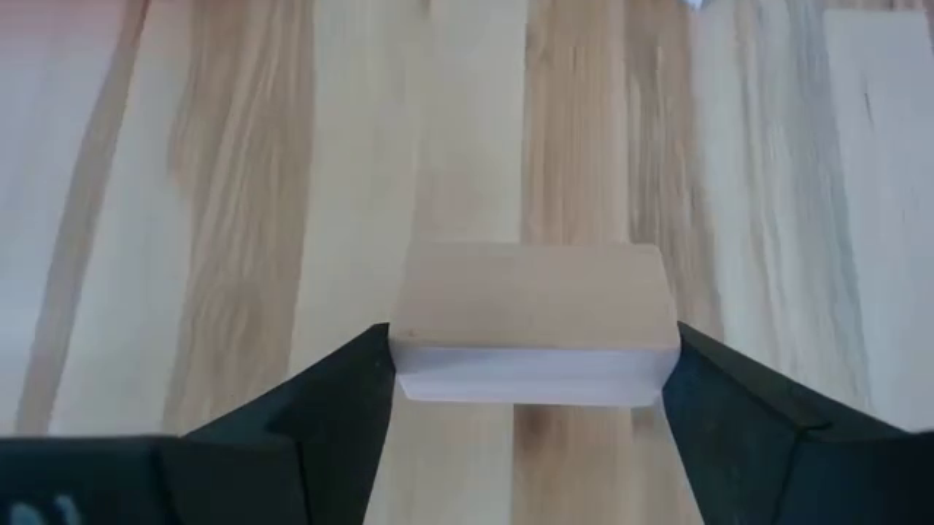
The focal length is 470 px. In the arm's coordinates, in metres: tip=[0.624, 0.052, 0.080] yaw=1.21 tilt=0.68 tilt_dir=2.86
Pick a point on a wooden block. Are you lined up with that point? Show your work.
Wooden block: at (533, 321)
Spot straight below the gripper: (517, 345)
Error right in the picture ~ 0.004 m
Error up in the picture ~ 0.005 m
Picture right, in the arm's axes = (cos(yaw), sin(yaw)) = (cos(1.21), sin(1.21)) = (0.353, 0.936)
Picture up, in the arm's axes = (-sin(yaw), cos(yaw)) = (-0.936, 0.353)
Move = error right * picture right + error up * picture up = 0.004 * (0.353, 0.936) + 0.005 * (-0.936, 0.353) = (-0.003, 0.006) m
Goal = tip + move = (0.624, 0.052) + (-0.003, 0.006) = (0.621, 0.058) m
Length of the move = sqrt((-0.003)**2 + 0.006**2) = 0.007 m
Lined up (within 0.02 m)? 0.007 < 0.02, so yes
